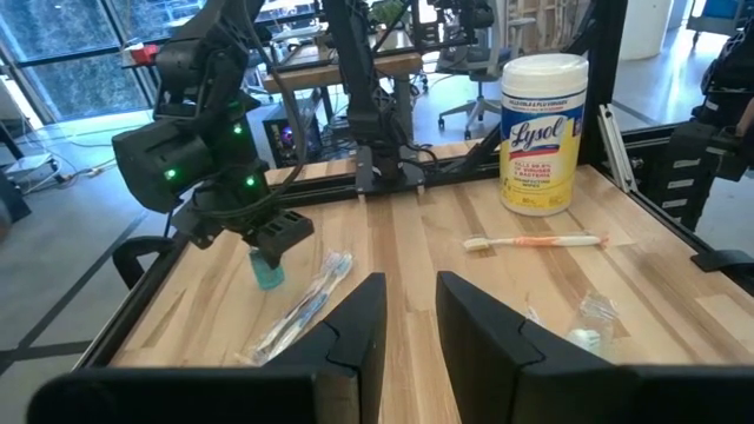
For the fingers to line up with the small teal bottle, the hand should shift 0.156 metres left.
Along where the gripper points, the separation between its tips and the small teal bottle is 0.356 metres.
